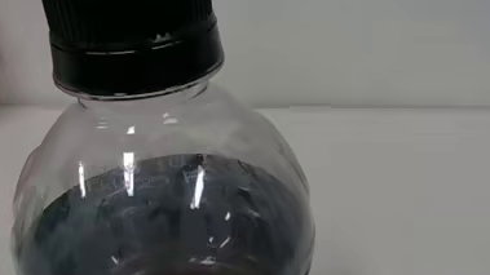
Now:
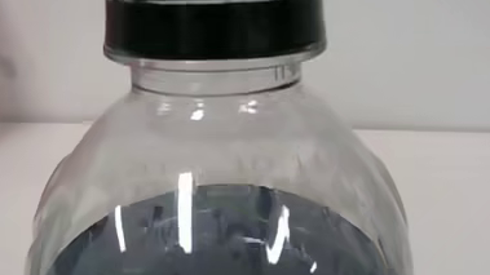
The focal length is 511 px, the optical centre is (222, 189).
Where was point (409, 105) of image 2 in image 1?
[369, 81]
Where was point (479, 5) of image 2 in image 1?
out of view
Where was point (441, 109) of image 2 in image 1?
[399, 84]
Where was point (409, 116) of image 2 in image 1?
[370, 92]
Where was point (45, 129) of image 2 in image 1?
[32, 112]
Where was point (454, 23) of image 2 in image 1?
[407, 4]
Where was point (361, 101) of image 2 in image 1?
[325, 79]
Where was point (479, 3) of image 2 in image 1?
out of view
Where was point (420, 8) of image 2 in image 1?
out of view
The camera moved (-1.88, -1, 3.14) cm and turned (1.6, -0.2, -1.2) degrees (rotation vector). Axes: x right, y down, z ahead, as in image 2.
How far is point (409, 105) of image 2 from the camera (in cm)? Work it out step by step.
In image 1: (369, 81)
Lens distortion: small
With the camera's turn undone = (369, 81) rotated by (-1.6, 0.2, 1.2) degrees = (372, 99)
Shift in x = 372 - 409 = -37 px
Pixels from centre = 372 - 222 = 150 px
Depth = (focal length * move right - pixels from centre * move ahead) / shift = (511 * (-1.88) - 150 * 3.14) / (-37) = (-960.68 - 471) / (-37) = -1431.68 / (-37) = 38.7 cm
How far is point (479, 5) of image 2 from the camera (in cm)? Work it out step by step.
In image 1: out of view, so can't triangulate
Depth by eye: about 34.6 cm
